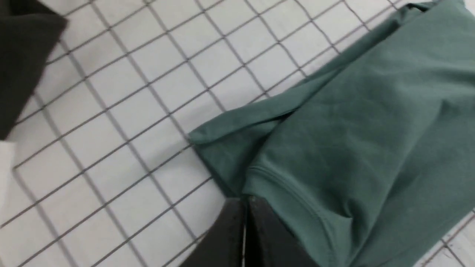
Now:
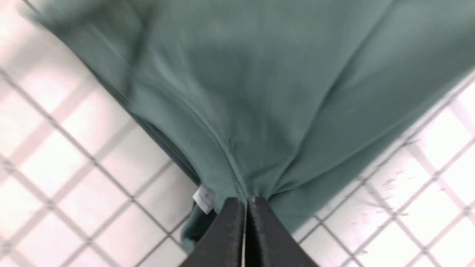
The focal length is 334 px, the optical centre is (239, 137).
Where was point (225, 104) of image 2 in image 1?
[312, 198]
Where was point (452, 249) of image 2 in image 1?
out of view
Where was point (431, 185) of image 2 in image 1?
out of view
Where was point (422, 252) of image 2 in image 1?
out of view
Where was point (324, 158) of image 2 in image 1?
[393, 253]
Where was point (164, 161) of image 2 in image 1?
hidden
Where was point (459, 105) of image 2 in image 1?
out of view
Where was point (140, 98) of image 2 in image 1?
[245, 187]
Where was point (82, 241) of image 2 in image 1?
out of view
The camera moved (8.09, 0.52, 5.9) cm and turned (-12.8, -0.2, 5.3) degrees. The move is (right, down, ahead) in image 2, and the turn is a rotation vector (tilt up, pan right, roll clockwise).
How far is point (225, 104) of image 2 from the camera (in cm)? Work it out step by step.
Match in image 1: (312, 198)
Lens distortion: small
With the camera's turn undone = (312, 198) rotated by (12.8, 0.2, -5.3) degrees = (314, 116)
Parallax in x = 314 - 225 = 89 px
Pixels from centre = 314 - 239 = 75 px
Depth = (focal length × move right - pixels from centre × move ahead) / parallax = (334 × 8.09 - 75 × 5.9) / 89 = (2702.06 - 442.5) / 89 = 2259.56 / 89 = 25.4 cm
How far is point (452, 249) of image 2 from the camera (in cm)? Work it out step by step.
Match in image 1: out of view, so can't triangulate
Estimated depth ≈ 29.0 cm
